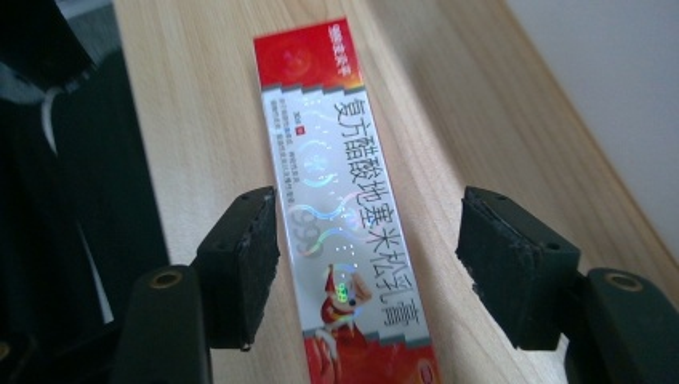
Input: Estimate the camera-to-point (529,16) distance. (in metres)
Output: 0.158
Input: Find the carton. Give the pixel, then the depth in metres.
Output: (333,136), 0.126 m
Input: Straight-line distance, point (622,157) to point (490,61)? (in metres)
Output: 0.065
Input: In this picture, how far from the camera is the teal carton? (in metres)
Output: Not found.
